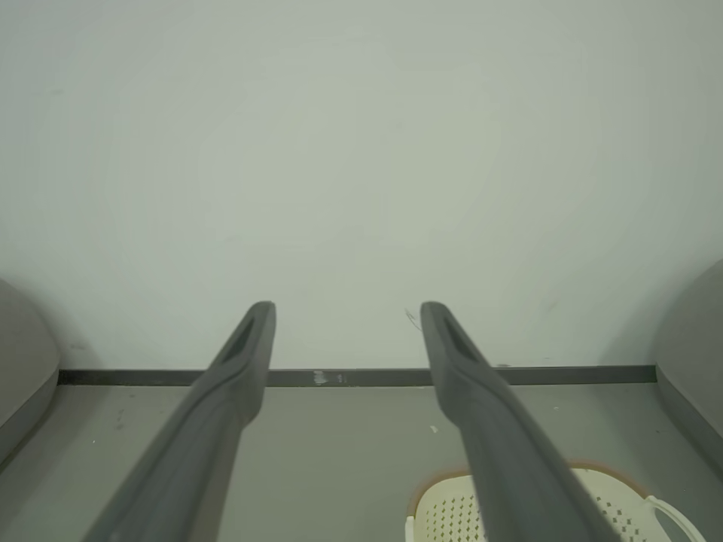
Point [642, 394] vs point [433, 42]: is the first one nearer the camera?
(1) Yes
(2) No
(2) No
Point [575, 21] vs point [101, 392]: is the first one nearer the camera?
(1) Yes
(2) No
(1) Yes
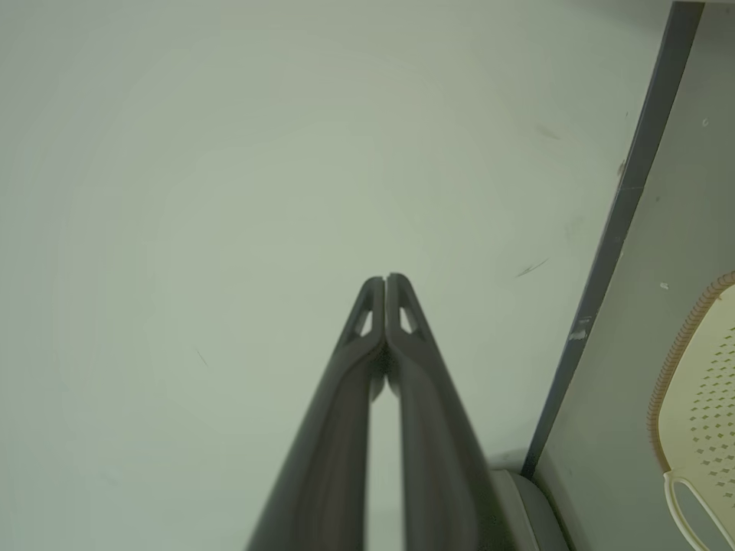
Point [524, 65] vs point [455, 212]: is the first one nearer the camera?
(1) Yes
(2) No
(1) Yes
Point [538, 161] vs point [162, 151]: is the first one nearer the camera?
(1) Yes
(2) No
(2) No
